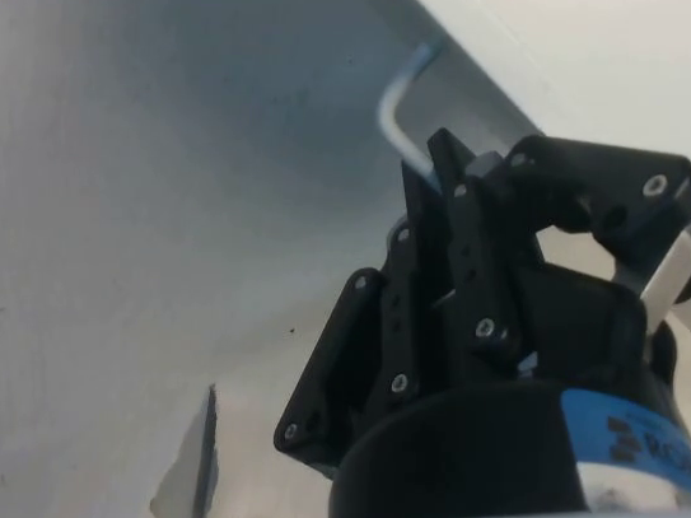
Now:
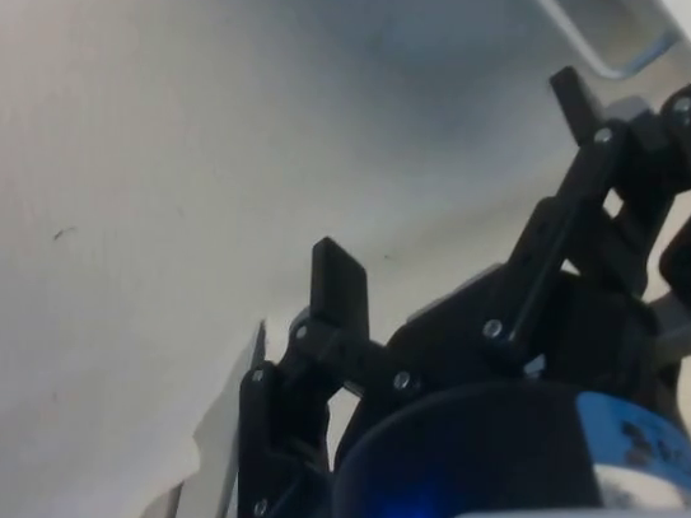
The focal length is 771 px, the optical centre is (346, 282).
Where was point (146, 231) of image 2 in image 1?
[81, 306]
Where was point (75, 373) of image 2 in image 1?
[21, 455]
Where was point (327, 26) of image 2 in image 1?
[251, 85]
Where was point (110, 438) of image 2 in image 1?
[63, 517]
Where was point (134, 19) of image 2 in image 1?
[47, 94]
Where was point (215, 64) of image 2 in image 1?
[137, 132]
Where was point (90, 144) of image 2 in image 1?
[14, 223]
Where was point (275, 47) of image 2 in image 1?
[199, 110]
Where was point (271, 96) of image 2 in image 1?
[199, 159]
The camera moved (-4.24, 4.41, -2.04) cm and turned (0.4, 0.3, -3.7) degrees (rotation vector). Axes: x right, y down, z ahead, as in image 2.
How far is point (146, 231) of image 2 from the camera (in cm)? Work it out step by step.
Same point in image 1: (81, 306)
Lens distortion: small
With the camera's turn undone = (81, 306) rotated by (-0.4, -0.3, 3.7) degrees = (75, 294)
Shift in x = 75 - 146 = -71 px
Pixels from centre = 75 - 346 = -271 px
Depth = (focal length * move right - pixels from centre * move ahead) / shift = (771 * (-4.24) - (-271) * (-2.04)) / (-71) = (-3269.04 - 552.84) / (-71) = -3821.88 / (-71) = 53.8 cm
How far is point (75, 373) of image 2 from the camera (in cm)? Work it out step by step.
Same point in image 1: (21, 455)
Lens distortion: small
With the camera's turn undone = (21, 455) rotated by (-0.4, -0.3, 3.7) degrees = (5, 439)
Shift in x = 5 - 75 = -70 px
Pixels from centre = 5 - 346 = -341 px
Depth = (focal length * move right - pixels from centre * move ahead) / shift = (771 * (-4.24) - (-341) * (-2.04)) / (-70) = (-3269.04 - 695.64) / (-70) = -3964.68 / (-70) = 56.6 cm
